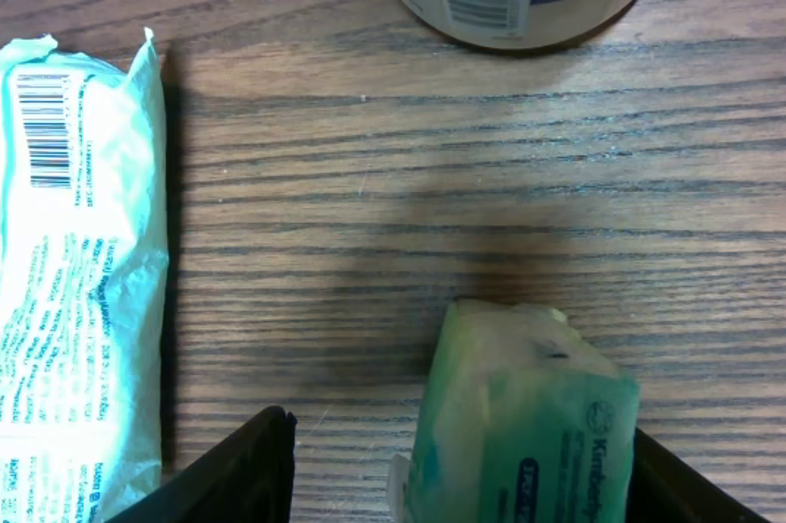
[request] What's the sideways correction so the jaws line up with the green packet at column 519, row 463, in cm? Roughly is fine. Digits only. Count right as positive.
[reply] 1
